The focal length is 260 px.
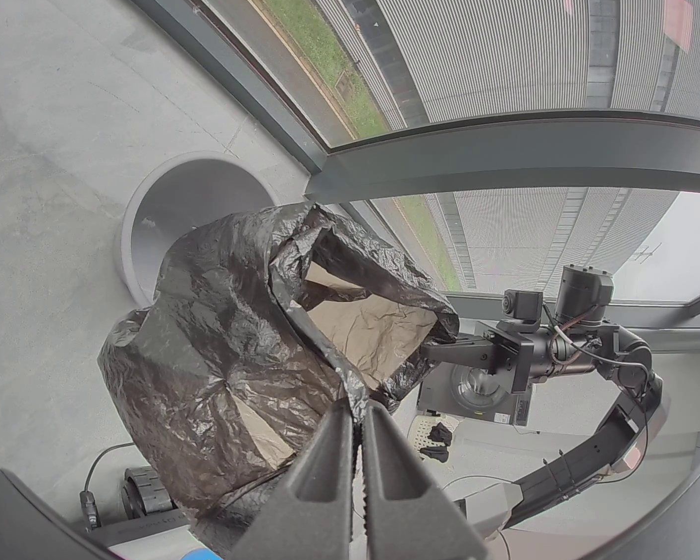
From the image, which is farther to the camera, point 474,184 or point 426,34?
point 474,184

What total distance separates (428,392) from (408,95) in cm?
198.5

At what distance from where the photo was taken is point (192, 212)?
0.373 m

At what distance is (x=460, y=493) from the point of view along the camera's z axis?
1733 mm

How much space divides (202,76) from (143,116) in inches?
6.69

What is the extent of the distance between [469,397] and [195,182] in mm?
2058

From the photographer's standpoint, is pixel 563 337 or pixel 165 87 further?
pixel 165 87

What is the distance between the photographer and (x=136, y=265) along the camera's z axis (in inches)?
14.71

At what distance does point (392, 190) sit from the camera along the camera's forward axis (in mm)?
601

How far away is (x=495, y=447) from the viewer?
2.006m

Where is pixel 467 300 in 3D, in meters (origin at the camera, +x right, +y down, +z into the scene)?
(0.892, 0.165, 1.847)

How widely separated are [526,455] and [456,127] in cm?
269.0

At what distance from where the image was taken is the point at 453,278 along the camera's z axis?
1429 millimetres

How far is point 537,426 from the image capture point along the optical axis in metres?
1.736

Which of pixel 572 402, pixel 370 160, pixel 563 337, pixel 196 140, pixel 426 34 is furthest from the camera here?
pixel 572 402

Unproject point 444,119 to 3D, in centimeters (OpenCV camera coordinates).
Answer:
(22.5, -38.1, 52.3)

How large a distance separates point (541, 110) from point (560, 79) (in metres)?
0.085

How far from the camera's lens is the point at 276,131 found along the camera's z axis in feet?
1.886

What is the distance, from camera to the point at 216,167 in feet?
0.914

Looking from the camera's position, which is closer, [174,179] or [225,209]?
[174,179]

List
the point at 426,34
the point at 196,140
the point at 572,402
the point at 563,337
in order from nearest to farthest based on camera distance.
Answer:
the point at 563,337 < the point at 426,34 < the point at 196,140 < the point at 572,402

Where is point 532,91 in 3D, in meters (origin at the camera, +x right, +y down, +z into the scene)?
(0.383, -0.389, 0.380)

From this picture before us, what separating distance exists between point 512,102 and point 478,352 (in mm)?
544
